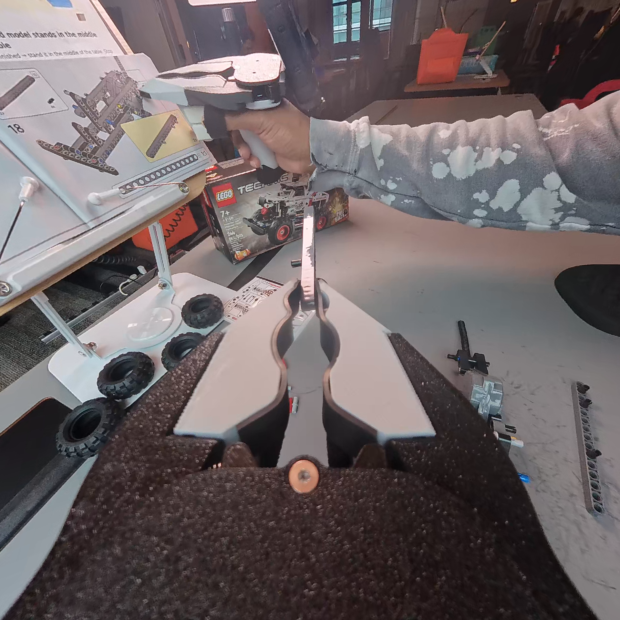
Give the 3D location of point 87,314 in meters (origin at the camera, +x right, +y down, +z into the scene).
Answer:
(-1.233, 0.026, 1.445)

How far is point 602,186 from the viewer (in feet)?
0.844

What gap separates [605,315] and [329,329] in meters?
0.390

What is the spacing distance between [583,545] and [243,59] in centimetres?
52.6

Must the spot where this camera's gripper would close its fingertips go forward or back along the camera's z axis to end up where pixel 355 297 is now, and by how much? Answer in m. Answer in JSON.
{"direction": "forward", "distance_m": 0.234}

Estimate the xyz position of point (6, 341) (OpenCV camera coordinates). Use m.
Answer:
(-1.628, 0.170, 1.394)

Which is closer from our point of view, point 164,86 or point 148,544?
point 148,544

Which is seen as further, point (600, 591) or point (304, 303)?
point (600, 591)

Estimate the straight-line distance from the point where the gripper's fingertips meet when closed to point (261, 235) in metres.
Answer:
0.347

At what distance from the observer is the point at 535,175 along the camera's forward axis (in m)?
0.276

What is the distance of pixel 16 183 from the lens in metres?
0.205

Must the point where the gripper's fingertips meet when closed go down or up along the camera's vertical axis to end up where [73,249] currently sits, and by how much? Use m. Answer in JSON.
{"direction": "up", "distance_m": 0.036}

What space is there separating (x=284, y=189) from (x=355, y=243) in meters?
0.159

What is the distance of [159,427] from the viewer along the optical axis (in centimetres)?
6.4

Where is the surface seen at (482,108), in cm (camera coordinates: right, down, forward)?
(71.8, -83.6, 108.2)

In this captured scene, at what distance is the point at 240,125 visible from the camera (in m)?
0.289

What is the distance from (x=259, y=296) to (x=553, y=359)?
1.224 feet

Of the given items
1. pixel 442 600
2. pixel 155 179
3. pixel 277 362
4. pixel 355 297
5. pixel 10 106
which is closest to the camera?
pixel 442 600

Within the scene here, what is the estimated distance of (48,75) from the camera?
22.9cm

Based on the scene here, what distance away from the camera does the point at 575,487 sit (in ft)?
0.680

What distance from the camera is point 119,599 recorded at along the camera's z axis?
3.8 cm

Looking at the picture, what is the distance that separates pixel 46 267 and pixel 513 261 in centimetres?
57.0

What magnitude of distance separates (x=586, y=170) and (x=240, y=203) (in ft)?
1.367

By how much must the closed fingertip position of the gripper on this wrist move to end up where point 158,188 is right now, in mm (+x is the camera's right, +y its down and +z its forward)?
(-170, -122, 140)

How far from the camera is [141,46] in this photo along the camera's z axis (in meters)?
2.955

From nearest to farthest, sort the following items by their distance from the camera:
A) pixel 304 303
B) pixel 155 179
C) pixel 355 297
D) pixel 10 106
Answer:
pixel 304 303 → pixel 10 106 → pixel 155 179 → pixel 355 297

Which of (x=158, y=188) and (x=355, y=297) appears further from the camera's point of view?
(x=355, y=297)
